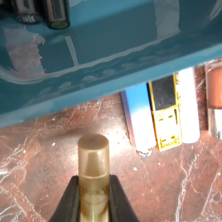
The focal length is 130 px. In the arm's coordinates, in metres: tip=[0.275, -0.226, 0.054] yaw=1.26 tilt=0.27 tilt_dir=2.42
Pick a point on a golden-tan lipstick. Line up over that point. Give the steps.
Golden-tan lipstick: pixel (93, 154)
Going straight down, the gripper lands at: (94, 182)
Gap right in the picture ≈ -0.003 m
Gap up in the picture ≈ 0.032 m
Picture right, in the arm's axes = (cos(yaw), sin(yaw)) = (cos(1.26), sin(1.26)) = (0.306, 0.952)
Picture up, in the arm's axes = (-sin(yaw), cos(yaw)) = (-0.952, 0.306)
Move = gap right × picture right + gap up × picture up = -0.003 × (0.306, 0.952) + 0.032 × (-0.952, 0.306) = (-0.031, 0.007) m
Goal = tip + move = (0.275, -0.226) + (-0.031, 0.007) = (0.244, -0.219) m
Distance to move = √((-0.031)² + 0.007²) = 0.032 m
Lined up already (within 0.02 m)? 0.032 ≥ 0.02, so no
